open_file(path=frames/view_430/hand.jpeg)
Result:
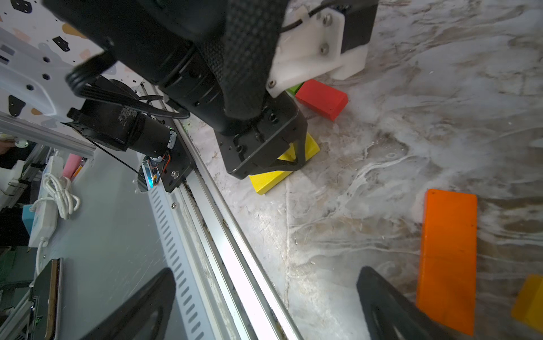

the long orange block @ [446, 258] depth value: 13.9 cm
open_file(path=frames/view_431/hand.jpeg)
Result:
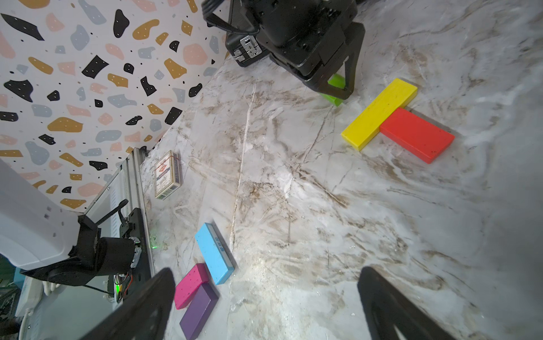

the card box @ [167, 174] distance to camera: 40.8 cm
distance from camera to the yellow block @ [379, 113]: 22.7 cm
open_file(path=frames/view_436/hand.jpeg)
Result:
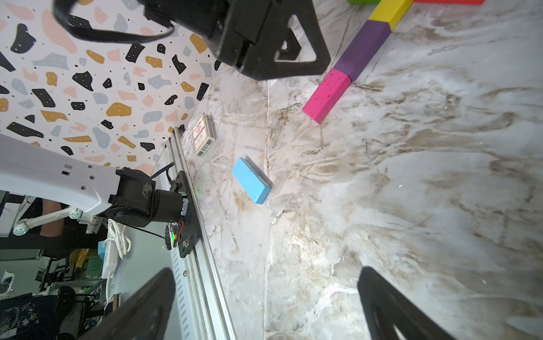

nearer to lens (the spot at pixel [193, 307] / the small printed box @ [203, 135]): the spot at pixel [193, 307]
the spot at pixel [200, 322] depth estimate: 30.5 cm
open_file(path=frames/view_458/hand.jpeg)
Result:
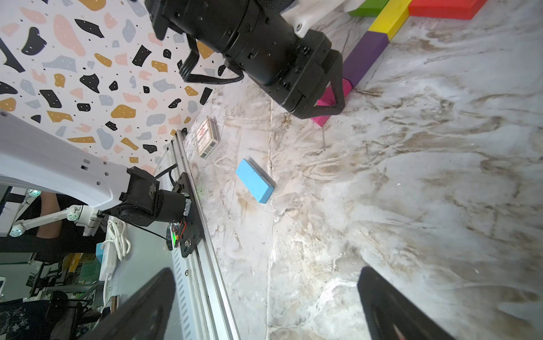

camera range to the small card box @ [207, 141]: 43.9 cm
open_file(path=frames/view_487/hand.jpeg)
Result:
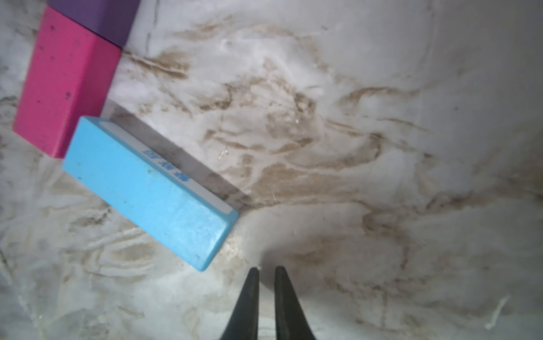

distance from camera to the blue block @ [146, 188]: 9.1 cm
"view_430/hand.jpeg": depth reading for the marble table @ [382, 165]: 19.1 cm
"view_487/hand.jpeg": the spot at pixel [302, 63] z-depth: 8.7 cm
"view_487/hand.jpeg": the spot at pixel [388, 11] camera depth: 8.0 cm
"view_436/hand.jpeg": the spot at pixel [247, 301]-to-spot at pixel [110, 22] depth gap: 19.3 cm
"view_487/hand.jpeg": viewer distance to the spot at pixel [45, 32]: 8.9 cm
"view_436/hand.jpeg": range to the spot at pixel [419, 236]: 15.6 cm
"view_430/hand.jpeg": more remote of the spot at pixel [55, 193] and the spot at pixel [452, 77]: the spot at pixel [55, 193]
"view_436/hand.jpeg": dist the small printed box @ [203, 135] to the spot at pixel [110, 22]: 33.5 cm
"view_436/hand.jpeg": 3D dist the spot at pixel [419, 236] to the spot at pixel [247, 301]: 21.3 cm
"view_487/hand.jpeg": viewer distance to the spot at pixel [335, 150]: 8.9 cm
